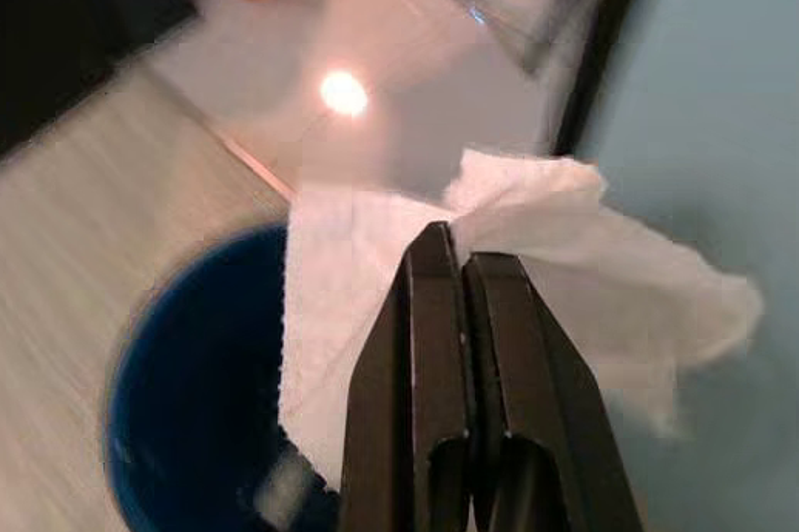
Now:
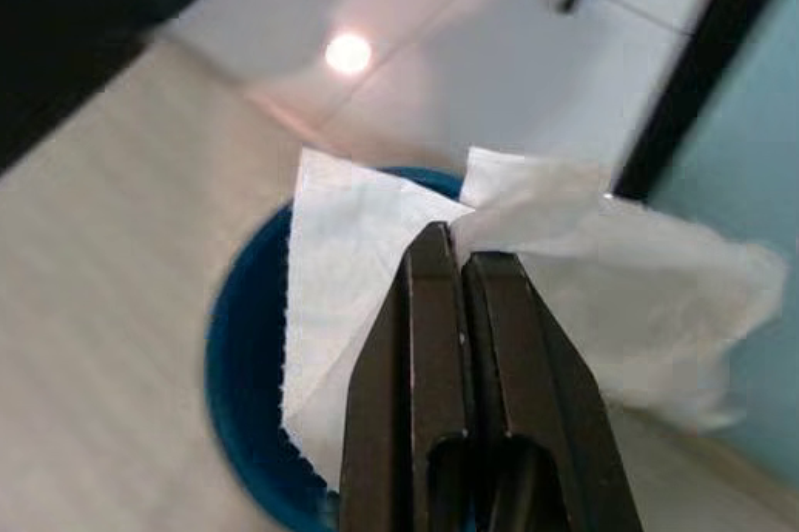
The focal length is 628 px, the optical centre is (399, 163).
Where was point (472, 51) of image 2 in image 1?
[432, 106]
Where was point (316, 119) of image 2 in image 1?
[274, 160]
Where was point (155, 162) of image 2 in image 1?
[112, 189]
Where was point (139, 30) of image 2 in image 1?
[113, 61]
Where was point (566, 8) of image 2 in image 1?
[532, 72]
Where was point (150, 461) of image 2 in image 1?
[64, 490]
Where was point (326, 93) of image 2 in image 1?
[286, 135]
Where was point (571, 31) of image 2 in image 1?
[534, 94]
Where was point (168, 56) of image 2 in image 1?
[139, 87]
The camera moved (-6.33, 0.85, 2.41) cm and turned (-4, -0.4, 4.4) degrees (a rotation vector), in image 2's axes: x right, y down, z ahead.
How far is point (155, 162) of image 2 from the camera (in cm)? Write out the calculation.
In image 1: (112, 189)
Lens distortion: small
Without the rotation = (112, 189) rotated by (4, 0.4, -4.4) degrees = (119, 167)
Shift in x = 119 − 155 = -36 px
Pixels from centre = 119 − 399 = -280 px
Depth = (focal length × move right − pixels from centre × move ahead) ÷ shift = (628 × (-6.33) − (-280) × 2.41) ÷ (-36) = (-3975.24 − (-674.8)) ÷ (-36) = -3300.44 ÷ (-36) = 91.7 cm
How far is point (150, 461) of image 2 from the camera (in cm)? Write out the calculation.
In image 1: (64, 490)
Lens distortion: small
Without the rotation = (64, 490) rotated by (4, 0.4, -4.4) degrees = (104, 458)
Shift in x = 104 − 150 = -46 px
Pixels from centre = 104 − 399 = -295 px
Depth = (focal length × move right − pixels from centre × move ahead) ÷ shift = (628 × (-6.33) − (-295) × 2.41) ÷ (-46) = (-3975.24 − (-710.95)) ÷ (-46) = -3264.29 ÷ (-46) = 71.0 cm
